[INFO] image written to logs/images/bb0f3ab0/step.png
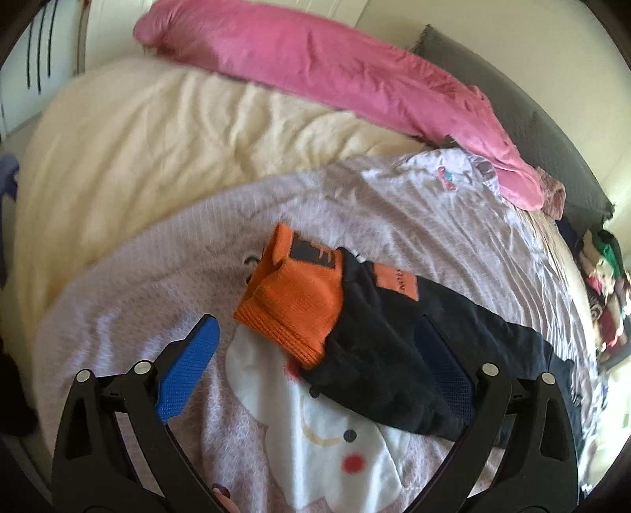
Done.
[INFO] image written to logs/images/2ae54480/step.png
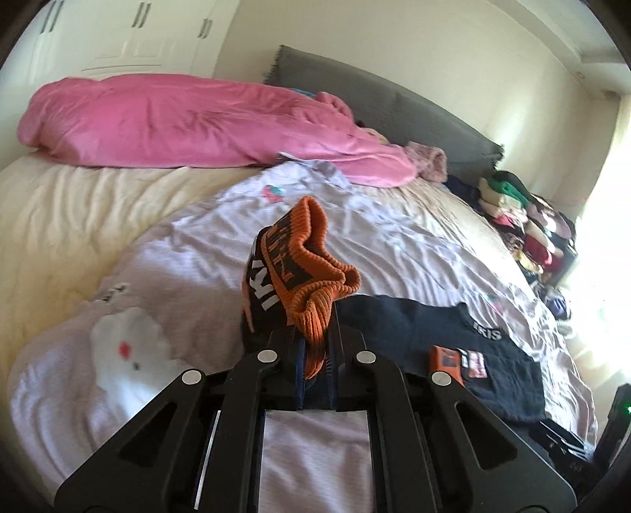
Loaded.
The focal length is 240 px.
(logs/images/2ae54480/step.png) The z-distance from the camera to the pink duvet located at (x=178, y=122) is 51 centimeters.
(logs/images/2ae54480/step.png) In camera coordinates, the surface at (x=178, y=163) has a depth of 49 centimeters.
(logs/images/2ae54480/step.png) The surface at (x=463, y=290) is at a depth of 44 centimeters.
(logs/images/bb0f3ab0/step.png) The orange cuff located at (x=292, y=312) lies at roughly 12 centimeters from the camera.
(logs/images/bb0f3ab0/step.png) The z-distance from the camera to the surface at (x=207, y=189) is 19 centimeters.
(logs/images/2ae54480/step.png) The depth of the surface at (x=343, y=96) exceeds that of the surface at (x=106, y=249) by 145 centimeters.
